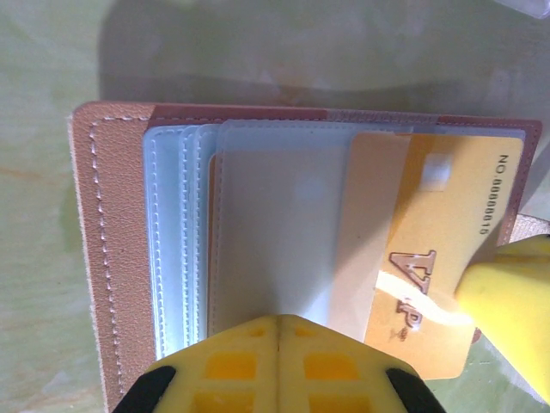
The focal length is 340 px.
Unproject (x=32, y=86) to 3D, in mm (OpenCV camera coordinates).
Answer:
(-44, -22, 61)

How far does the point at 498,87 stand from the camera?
4.96 inches

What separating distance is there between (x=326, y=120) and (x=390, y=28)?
3.7 cm

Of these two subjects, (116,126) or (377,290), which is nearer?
(116,126)

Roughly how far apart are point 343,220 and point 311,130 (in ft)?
0.085

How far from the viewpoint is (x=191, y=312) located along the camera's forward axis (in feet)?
0.278

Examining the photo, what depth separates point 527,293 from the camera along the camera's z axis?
3.53 inches

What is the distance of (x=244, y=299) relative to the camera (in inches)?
3.39

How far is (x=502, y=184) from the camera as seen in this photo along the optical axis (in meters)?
0.099

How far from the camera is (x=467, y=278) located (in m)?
0.107

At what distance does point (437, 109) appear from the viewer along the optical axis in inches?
4.49

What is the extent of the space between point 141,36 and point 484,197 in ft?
0.327

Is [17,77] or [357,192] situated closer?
[17,77]

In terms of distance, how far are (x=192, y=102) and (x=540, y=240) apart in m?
0.125

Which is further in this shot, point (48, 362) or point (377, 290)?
point (377, 290)

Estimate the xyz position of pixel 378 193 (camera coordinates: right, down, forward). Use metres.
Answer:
(0.028, -0.003, 0.090)

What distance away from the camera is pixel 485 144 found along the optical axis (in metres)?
0.094

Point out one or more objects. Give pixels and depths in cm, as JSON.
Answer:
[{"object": "open holder", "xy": [103, 240], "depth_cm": 7.3}]
